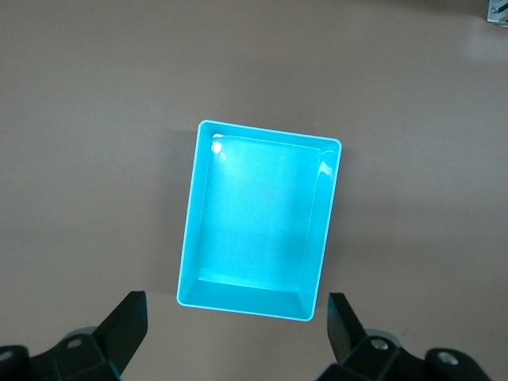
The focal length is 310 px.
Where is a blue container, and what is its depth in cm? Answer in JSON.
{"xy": [263, 182], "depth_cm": 62.0}
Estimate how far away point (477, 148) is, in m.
0.63
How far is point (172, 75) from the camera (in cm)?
59.8
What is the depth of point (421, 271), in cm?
64.7
